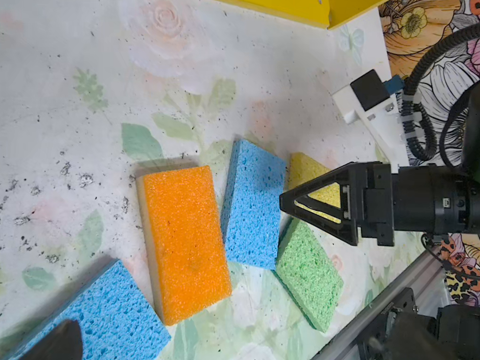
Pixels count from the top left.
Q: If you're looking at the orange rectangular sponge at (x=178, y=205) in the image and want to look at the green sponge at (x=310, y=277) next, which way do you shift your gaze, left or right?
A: right
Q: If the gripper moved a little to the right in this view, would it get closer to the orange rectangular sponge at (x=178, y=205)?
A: no
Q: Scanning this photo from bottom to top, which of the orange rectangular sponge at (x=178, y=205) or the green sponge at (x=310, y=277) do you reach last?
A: the orange rectangular sponge
